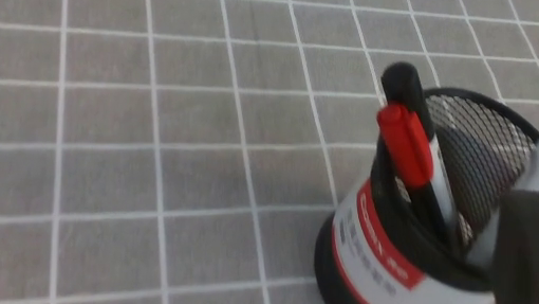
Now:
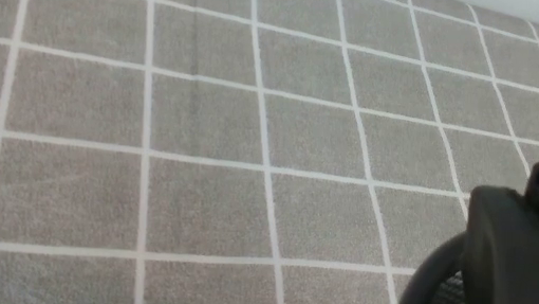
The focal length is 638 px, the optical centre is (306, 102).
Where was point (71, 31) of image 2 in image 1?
[179, 23]
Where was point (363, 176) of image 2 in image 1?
[374, 92]
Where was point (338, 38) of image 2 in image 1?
[348, 4]
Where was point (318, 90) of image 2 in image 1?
[338, 41]
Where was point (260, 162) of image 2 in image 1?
[306, 90]
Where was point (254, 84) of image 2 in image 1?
[295, 42]
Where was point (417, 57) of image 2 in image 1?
[407, 9]
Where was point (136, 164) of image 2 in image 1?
[232, 97]
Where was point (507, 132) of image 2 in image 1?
[478, 53]
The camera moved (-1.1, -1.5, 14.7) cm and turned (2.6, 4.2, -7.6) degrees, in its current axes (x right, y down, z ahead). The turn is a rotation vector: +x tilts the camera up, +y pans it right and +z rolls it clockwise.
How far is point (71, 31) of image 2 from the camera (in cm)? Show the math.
Match in image 1: (179, 23)
Lens distortion: small
Without the rotation = (179, 23) rotated by (-2.6, -4.2, 7.6) degrees = (140, 32)
Disparity in x = 140 - 71 = 69 px
Pixels from centre = 140 - 306 = -166 px
Depth = (focal length * move right - pixels from centre * move ahead) / disparity = (638 * (-1.1) - (-166) * 14.7) / 69 = (-701.8 - (-2440.2)) / 69 = 1738.4 / 69 = 25.2 cm
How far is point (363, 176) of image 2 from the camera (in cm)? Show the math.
Match in image 1: (374, 92)
Lens distortion: small
Without the rotation = (374, 92) rotated by (-2.6, -4.2, 7.6) degrees = (326, 127)
Disparity in y = 127 - 176 = -49 px
Pixels from centre = 127 - 102 = 25 px
Depth = (focal length * move down - pixels from centre * move ahead) / disparity = (638 * (-1.5) - 25 * 14.7) / (-49) = (-957 - 367.5) / (-49) = -1324.5 / (-49) = 27.0 cm
